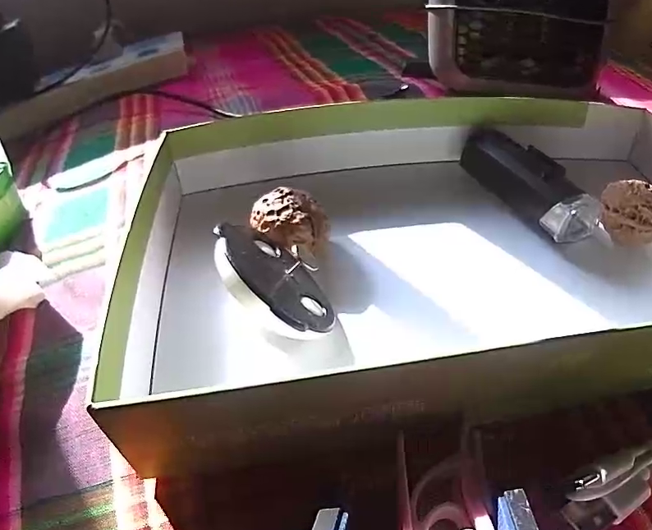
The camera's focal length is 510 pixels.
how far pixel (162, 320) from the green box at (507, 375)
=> 11.7 centimeters
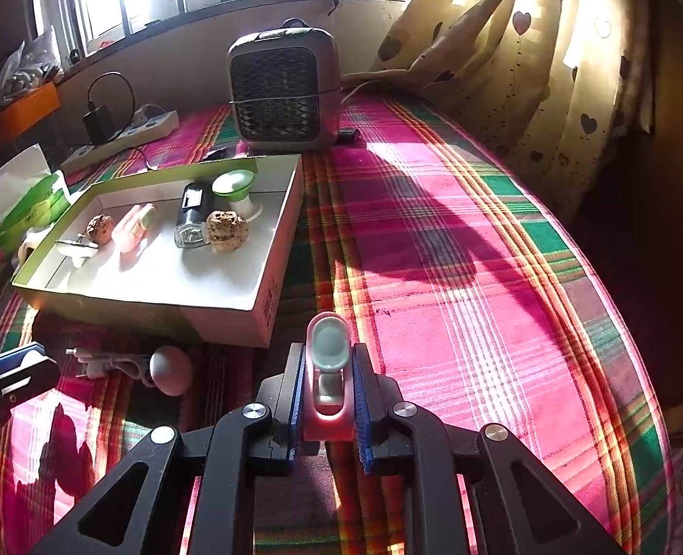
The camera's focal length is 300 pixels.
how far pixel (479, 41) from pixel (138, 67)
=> 66.3 centimeters
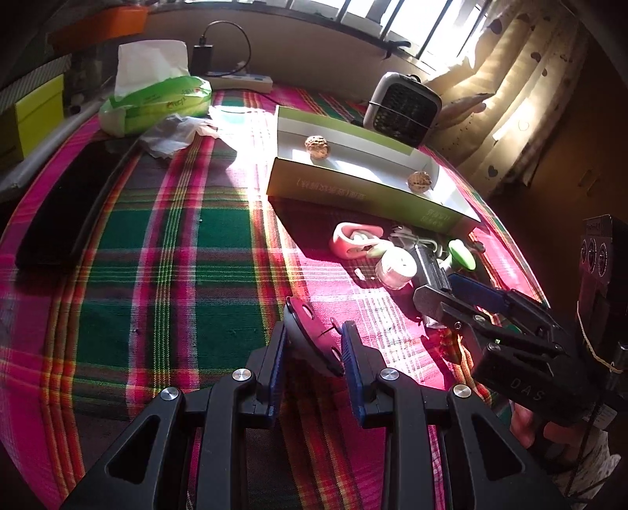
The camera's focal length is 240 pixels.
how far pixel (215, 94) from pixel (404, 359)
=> 46.3 centimeters
